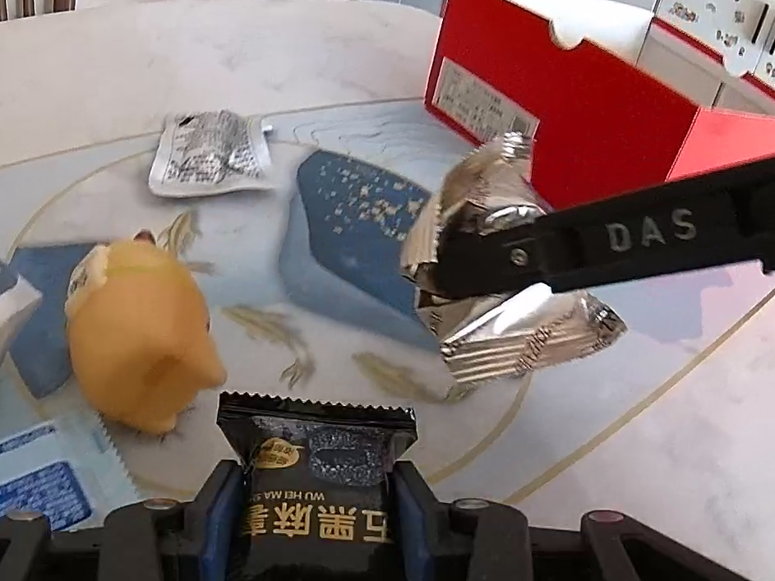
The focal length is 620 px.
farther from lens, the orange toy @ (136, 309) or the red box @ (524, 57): the red box
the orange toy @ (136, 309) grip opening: 0.05 metres
